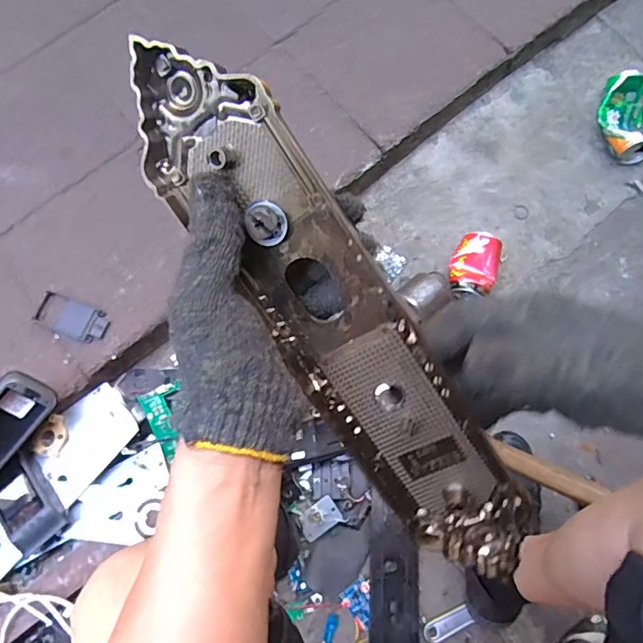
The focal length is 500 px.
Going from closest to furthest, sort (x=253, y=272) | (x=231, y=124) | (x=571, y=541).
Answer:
1. (x=231, y=124)
2. (x=253, y=272)
3. (x=571, y=541)

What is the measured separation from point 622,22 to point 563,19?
0.147m

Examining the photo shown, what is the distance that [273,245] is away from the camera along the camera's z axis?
257 mm

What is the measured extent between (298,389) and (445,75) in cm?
77.3

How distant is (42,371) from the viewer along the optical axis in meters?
0.763

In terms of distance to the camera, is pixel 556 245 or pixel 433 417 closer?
pixel 433 417

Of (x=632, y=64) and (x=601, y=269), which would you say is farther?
(x=632, y=64)

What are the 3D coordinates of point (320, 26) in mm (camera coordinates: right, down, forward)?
(-2, -566, 954)

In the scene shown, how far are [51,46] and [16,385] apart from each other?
0.779m

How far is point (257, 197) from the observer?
0.253m

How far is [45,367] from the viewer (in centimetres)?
76.5

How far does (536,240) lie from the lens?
2.850 ft

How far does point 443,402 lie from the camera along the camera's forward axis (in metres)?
0.277

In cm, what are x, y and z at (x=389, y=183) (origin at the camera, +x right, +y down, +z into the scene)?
(12.0, -24.5, 88.2)

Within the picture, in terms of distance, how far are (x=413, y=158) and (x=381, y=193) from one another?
8.9 cm

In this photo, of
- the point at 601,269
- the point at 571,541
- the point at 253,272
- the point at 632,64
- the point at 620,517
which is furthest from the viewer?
the point at 632,64

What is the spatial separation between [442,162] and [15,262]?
2.457ft

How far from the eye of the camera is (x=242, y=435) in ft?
0.802

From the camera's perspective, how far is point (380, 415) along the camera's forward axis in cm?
28.9

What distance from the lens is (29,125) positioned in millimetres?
983

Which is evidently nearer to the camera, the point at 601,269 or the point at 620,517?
the point at 620,517

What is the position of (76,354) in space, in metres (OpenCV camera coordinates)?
(-0.382, 0.051, 0.776)

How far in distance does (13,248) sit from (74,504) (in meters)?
0.431
